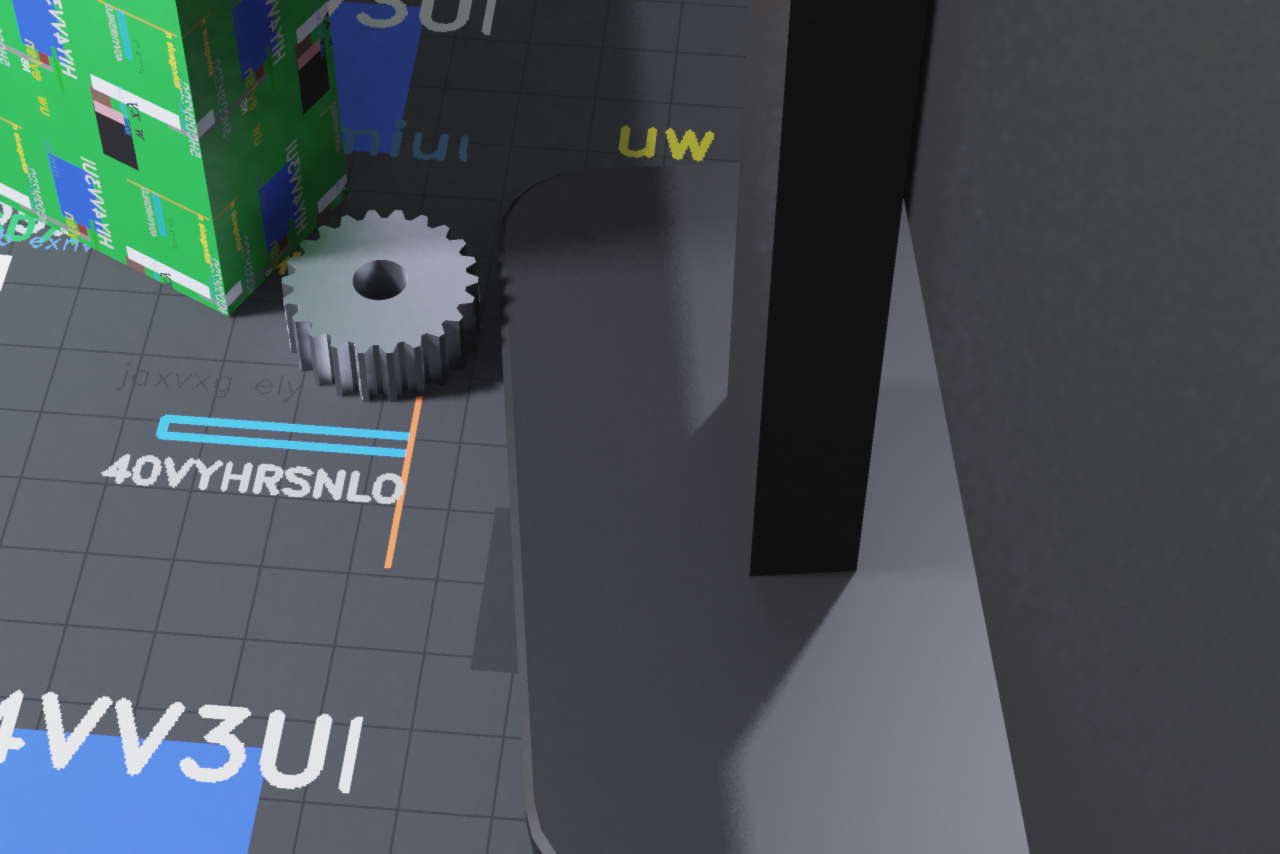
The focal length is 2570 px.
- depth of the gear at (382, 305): 25 inches
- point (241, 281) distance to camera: 26 inches
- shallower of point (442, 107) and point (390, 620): point (390, 620)
